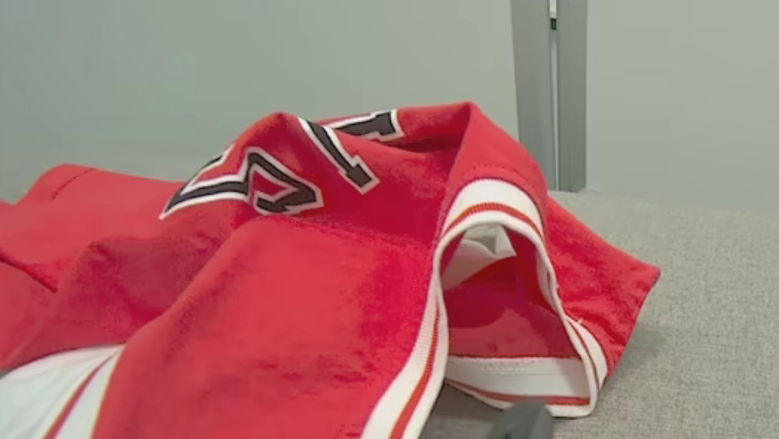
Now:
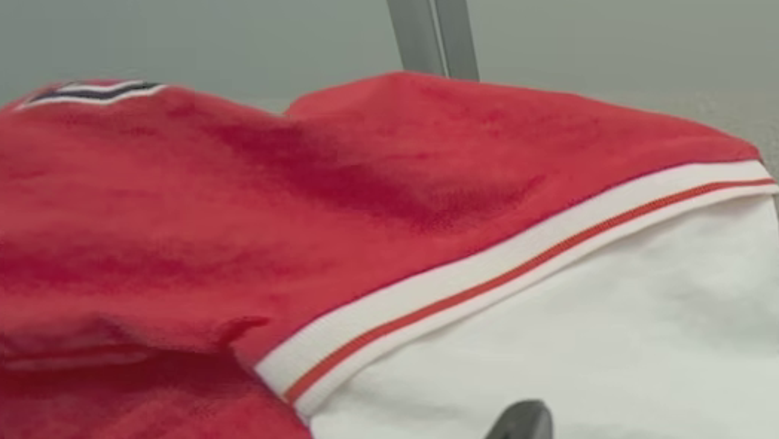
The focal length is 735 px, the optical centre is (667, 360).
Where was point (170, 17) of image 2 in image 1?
[318, 84]
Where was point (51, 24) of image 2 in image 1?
[211, 76]
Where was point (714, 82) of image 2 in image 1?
out of view
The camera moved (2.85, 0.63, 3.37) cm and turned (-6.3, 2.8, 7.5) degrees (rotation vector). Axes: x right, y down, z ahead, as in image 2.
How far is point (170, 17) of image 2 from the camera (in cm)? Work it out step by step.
Same point in image 1: (318, 84)
Lens distortion: too large to triangulate
Estimated depth ~ 69.4 cm
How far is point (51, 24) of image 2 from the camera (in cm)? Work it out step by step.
Same point in image 1: (211, 76)
Lens distortion: too large to triangulate
Estimated depth ~ 69.4 cm
